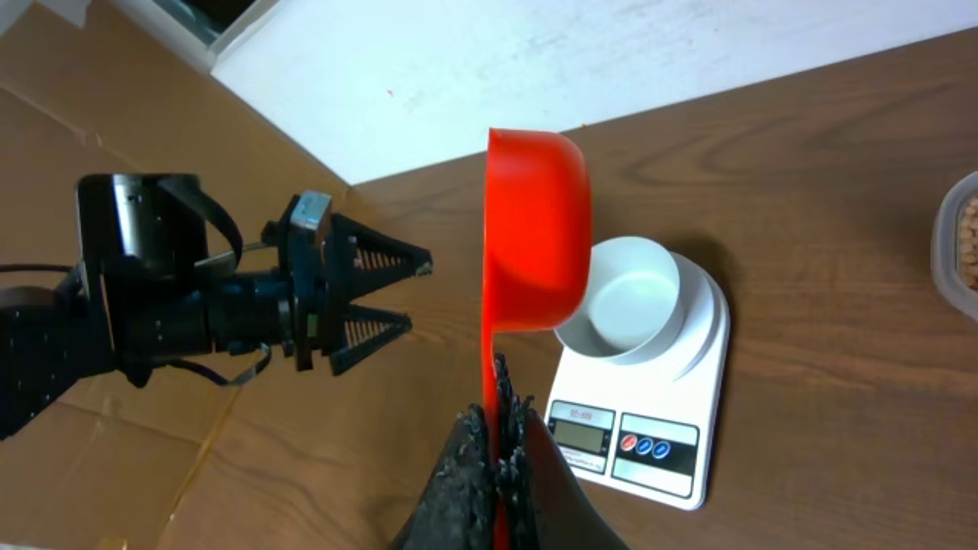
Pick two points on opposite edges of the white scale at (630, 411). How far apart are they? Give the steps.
Actual span ≈ 14.9 cm
Edges: (559, 364), (718, 387)
Apparent span = √((718 − 559)² + (387 − 364)²) = 161 px
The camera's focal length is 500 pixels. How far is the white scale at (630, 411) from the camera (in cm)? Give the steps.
Distance = focal length × actual span / apparent span = 500 × 14.9 / 161 = 46.3 cm
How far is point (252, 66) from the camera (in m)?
0.872
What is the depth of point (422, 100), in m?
0.789
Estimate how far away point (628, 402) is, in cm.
43.6
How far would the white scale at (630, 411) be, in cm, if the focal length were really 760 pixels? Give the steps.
Distance = focal length × actual span / apparent span = 760 × 14.9 / 161 = 70.3 cm
